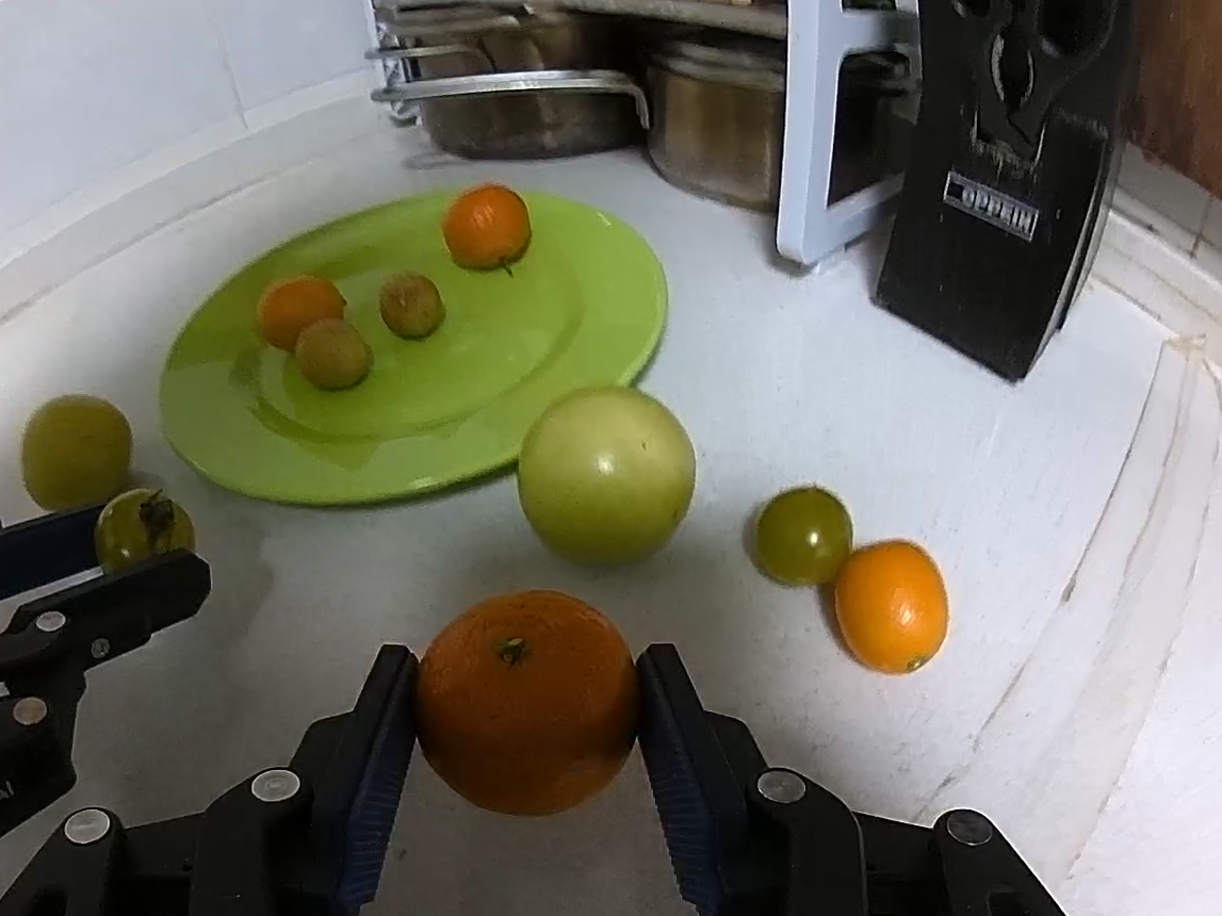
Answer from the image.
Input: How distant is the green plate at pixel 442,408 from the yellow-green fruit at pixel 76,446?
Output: about 143 mm
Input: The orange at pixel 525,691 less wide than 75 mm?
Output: yes
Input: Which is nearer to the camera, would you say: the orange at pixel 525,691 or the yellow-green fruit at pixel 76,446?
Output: the orange
